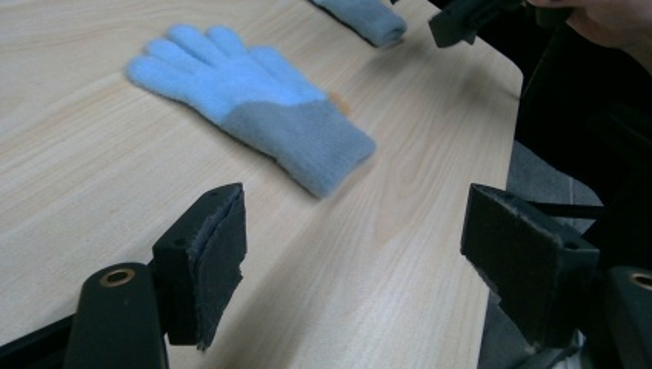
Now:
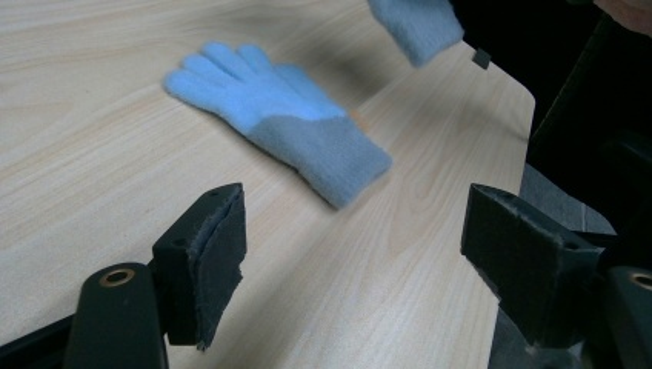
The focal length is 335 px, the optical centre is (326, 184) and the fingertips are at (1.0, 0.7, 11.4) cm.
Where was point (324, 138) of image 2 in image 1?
[302, 124]
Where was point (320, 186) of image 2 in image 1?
[300, 175]
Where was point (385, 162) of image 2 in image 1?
[368, 146]
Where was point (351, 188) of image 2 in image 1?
[333, 176]
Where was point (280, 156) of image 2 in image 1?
[256, 145]
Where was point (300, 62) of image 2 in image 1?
[276, 43]
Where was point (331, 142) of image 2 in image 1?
[310, 128]
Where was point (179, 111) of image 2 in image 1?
[144, 101]
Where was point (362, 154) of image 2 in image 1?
[343, 139]
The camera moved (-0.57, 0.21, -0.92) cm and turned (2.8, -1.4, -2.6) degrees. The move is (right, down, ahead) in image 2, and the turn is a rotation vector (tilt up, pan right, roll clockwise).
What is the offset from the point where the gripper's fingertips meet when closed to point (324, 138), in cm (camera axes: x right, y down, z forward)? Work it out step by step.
Same point in image 1: (302, 124)
Lens distortion: small
Without the rotation = (302, 124) rotated by (-2.8, 1.4, 2.6) degrees = (313, 140)
Disparity in x = 313 - 324 = -11 px
Pixels from centre = 313 - 326 = -13 px
Depth = (focal length * move right - pixels from centre * move ahead) / disparity = (335 * (-0.57) - (-13) * (-0.92)) / (-11) = (-190.95 - 11.96) / (-11) = -202.91 / (-11) = 18.4 cm
Right of the camera = (x - centre x) * depth / focal length = (324 - 326) * 18.4 / 335 = -0.1 cm
Down from the camera = (y - centre y) * depth / focal length = (138 - 184) * 18.4 / 335 = -2.5 cm
Offset = (right, down, depth) - fingertips = (-0.1, -2.5, 18.4) - (1.0, 0.7, 11.4) = (-1.1, -3.2, 7.0) cm
If I closed now, would that point be between the fingertips? no
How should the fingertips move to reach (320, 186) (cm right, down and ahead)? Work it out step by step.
Same point in image 1: (300, 175)
Lens distortion: small
Without the rotation = (300, 175) rotated by (-2.8, 1.4, 2.6) degrees = (308, 190)
Disparity in x = 308 - 320 = -12 px
Pixels from centre = 308 - 326 = -18 px
Depth = (focal length * move right - pixels from centre * move ahead) / disparity = (335 * (-0.57) - (-18) * (-0.92)) / (-12) = (-190.95 - 16.56) / (-12) = -207.51 / (-12) = 17.3 cm
Right of the camera = (x - centre x) * depth / focal length = (320 - 326) * 17.3 / 335 = -0.3 cm
Down from the camera = (y - centre y) * depth / focal length = (186 - 184) * 17.3 / 335 = 0.1 cm
Offset = (right, down, depth) - fingertips = (-0.3, 0.1, 17.3) - (1.0, 0.7, 11.4) = (-1.3, -0.6, 5.9) cm
If I closed now, would that point be between the fingertips? no
